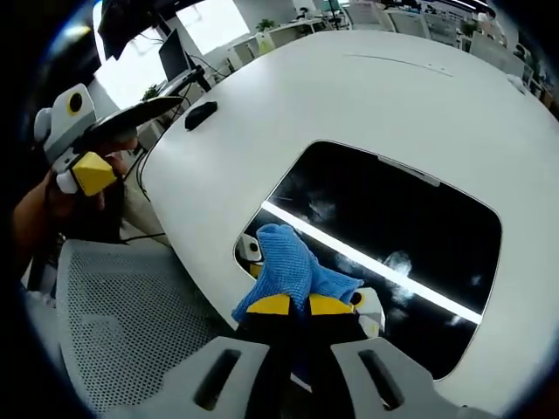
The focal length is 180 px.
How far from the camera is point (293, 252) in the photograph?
10.1cm

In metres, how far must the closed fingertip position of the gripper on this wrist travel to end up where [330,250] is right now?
0.037

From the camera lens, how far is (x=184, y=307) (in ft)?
0.535

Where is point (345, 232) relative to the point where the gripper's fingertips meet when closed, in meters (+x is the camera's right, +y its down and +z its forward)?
(0.036, -0.038, 0.017)

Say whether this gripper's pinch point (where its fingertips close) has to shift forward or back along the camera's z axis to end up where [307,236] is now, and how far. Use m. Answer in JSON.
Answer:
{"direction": "forward", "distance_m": 0.027}

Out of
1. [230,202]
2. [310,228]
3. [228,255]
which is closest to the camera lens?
[310,228]

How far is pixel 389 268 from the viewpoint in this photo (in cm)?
11.9

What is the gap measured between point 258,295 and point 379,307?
8.6 cm

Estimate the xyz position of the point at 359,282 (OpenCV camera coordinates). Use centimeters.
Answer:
(4.4, 4.4, 10.2)

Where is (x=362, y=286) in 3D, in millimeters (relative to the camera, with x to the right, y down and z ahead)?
(56, 55, 120)

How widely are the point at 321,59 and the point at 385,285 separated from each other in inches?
21.58

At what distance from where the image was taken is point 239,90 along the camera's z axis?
0.426 metres

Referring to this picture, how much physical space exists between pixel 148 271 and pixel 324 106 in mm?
332

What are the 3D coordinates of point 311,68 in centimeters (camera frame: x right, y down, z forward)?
(5.9, -35.8, 35.3)

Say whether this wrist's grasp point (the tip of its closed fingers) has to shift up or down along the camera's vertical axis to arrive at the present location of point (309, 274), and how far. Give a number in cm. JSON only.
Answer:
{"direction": "up", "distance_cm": 2.1}

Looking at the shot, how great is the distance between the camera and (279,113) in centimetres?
27.2

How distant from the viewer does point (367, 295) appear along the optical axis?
0.114 m

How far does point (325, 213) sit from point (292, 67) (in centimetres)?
46.8

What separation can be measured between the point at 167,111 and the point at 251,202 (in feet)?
0.554

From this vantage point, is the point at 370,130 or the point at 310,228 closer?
the point at 310,228

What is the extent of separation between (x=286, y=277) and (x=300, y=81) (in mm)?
390

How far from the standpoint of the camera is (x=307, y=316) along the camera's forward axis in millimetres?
80

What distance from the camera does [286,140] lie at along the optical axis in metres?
0.230

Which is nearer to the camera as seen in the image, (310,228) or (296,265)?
(296,265)

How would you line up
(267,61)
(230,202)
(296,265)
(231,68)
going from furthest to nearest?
(231,68) → (267,61) → (230,202) → (296,265)

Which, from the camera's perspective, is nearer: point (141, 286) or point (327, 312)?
point (327, 312)

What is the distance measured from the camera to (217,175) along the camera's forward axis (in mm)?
246
